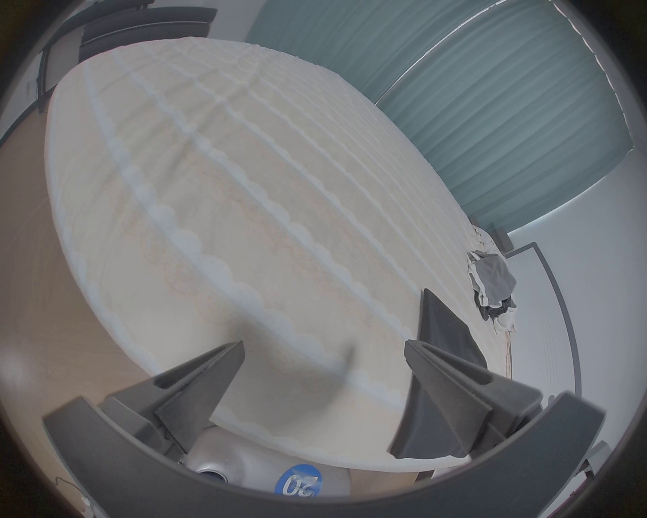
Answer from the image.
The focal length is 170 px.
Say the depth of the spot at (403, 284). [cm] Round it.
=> 22 cm
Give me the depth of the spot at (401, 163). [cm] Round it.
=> 48 cm
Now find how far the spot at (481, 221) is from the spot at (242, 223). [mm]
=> 2028 mm
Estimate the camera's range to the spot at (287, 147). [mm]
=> 198 mm
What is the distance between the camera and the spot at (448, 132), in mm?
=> 1009 mm
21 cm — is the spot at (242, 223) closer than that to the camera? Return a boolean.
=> True
